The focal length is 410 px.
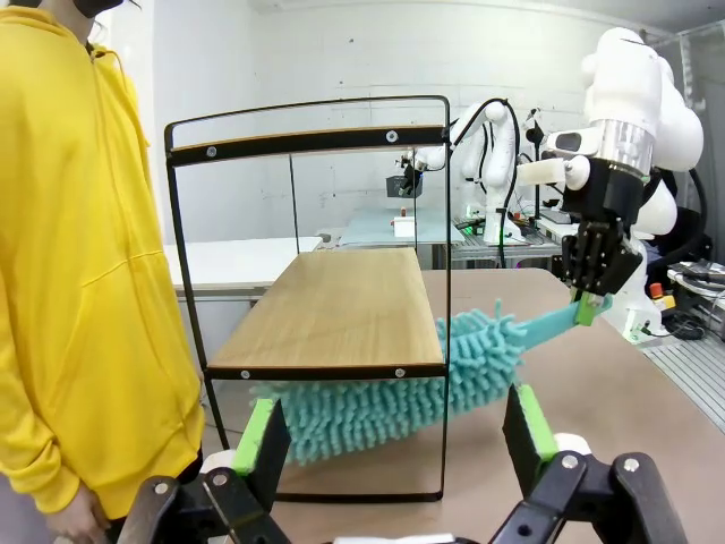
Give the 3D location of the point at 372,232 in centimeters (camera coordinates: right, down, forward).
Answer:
(0.7, -31.1, 209.3)

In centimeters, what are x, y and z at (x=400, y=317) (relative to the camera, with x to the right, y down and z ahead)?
(2.9, 2.4, 40.1)

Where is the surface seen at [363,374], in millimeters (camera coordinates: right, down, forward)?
(-6, 65, 321)

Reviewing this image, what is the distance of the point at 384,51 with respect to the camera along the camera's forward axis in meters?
3.13

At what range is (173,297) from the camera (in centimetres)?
63.2

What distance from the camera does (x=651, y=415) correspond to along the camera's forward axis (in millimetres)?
438

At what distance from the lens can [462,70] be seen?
316.4cm

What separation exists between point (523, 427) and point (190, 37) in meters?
2.52

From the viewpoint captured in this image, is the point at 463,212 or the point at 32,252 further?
the point at 463,212

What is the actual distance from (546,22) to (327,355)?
13.137 feet

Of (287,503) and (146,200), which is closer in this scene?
(287,503)

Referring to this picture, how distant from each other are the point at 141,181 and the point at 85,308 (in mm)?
229

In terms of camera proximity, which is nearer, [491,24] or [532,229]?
[532,229]

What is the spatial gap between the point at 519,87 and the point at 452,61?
64.3cm

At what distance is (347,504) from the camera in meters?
0.37

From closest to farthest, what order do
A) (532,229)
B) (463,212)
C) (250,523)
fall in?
(250,523), (532,229), (463,212)

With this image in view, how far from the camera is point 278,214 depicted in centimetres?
354.8

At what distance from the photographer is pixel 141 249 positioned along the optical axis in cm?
52.3

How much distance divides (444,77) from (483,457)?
3490 millimetres

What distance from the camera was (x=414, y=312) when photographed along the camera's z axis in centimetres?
41.2

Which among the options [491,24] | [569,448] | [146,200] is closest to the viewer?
[569,448]

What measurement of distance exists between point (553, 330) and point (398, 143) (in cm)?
24.6

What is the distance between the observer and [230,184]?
8.497 ft
